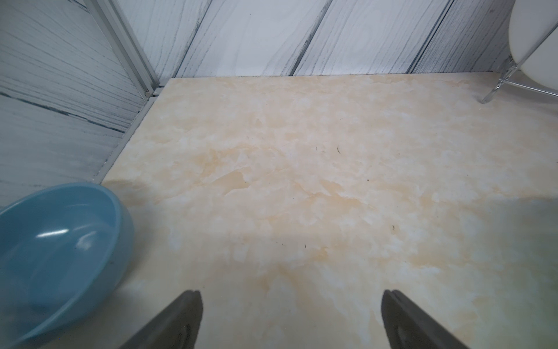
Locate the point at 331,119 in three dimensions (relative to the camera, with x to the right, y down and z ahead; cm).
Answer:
(6.6, -8.7, 28.0)

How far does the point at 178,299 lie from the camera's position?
84 millimetres

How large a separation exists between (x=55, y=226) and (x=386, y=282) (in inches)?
11.44

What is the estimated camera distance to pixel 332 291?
0.155 meters

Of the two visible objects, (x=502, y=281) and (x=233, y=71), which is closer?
(x=502, y=281)

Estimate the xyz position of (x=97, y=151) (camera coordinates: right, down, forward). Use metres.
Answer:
(-0.270, -0.044, 0.280)

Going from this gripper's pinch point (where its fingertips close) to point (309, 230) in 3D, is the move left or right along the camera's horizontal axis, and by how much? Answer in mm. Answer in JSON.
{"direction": "right", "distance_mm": 23}

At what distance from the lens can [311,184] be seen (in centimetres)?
21.5

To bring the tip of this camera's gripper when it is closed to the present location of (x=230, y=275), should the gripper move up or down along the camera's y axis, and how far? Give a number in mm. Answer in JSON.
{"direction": "down", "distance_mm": 20}

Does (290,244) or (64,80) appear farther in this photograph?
(64,80)

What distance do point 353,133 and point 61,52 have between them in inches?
15.20

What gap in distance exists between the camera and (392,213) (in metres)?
0.194

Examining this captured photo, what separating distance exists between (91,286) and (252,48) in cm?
36.1

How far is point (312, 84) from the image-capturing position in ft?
1.098

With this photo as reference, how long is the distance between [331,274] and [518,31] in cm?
38.4

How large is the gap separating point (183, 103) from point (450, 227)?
0.375 meters

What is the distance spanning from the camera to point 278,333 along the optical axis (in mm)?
140

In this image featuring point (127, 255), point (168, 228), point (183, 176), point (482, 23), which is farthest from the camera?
point (482, 23)

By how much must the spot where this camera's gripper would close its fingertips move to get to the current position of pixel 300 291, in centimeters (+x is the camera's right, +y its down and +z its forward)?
(1.2, 2.9, 6.0)

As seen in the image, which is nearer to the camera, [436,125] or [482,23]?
[436,125]

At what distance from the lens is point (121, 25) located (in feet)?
0.918

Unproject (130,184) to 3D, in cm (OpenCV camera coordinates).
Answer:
(-17.1, 0.0, 21.6)

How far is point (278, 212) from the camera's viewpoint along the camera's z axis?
19.5cm

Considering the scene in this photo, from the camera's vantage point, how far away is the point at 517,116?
278 mm

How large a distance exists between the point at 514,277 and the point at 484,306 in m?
0.041

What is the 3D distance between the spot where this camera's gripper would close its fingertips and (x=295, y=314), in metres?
0.066

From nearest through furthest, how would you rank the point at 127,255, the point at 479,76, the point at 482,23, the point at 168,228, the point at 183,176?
the point at 127,255
the point at 168,228
the point at 183,176
the point at 482,23
the point at 479,76
